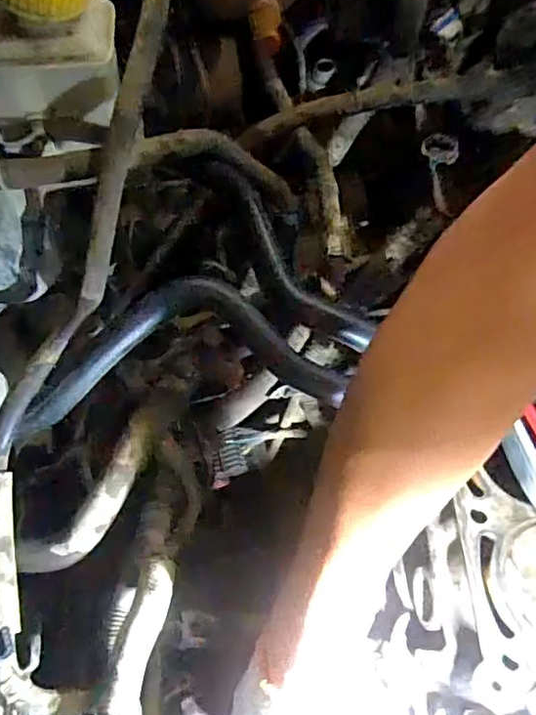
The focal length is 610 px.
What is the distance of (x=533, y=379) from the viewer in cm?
28.9

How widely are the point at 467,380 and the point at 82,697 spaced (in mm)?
321

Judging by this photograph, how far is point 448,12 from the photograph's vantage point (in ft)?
1.679

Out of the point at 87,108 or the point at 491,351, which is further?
the point at 87,108

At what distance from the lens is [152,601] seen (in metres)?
0.416

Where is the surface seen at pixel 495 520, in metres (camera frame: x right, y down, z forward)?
(0.157, 0.116, 0.434)

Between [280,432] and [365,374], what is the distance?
0.228 m

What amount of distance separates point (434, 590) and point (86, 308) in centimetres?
32.7

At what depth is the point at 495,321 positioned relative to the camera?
0.286 meters

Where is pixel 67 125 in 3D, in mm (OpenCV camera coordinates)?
(-132, -149, 394)

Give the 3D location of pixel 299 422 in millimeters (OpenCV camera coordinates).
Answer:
(25, 60, 541)

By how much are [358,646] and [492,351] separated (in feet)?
1.192

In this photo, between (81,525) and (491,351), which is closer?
(491,351)

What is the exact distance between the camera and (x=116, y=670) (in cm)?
38.5

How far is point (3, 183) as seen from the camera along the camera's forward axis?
391mm

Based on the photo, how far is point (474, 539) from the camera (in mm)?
431

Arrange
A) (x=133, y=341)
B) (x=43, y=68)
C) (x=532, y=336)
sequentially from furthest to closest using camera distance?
(x=133, y=341)
(x=43, y=68)
(x=532, y=336)

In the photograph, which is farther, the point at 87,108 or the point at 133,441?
the point at 133,441

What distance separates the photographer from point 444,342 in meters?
0.297

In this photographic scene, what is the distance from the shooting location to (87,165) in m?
0.405

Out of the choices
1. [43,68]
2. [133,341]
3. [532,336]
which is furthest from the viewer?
[133,341]

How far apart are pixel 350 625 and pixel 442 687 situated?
0.122m

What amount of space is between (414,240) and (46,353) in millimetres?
311
